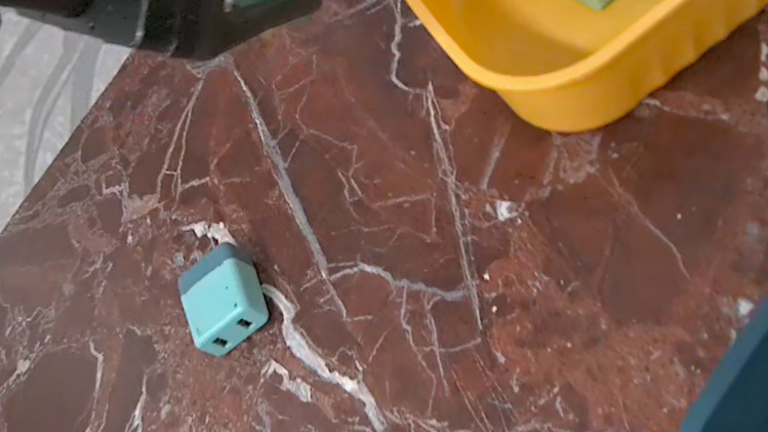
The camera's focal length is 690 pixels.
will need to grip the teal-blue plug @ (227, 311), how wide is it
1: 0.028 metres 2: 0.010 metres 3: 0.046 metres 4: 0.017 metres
3
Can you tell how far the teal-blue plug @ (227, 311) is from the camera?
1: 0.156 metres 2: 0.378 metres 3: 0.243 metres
2
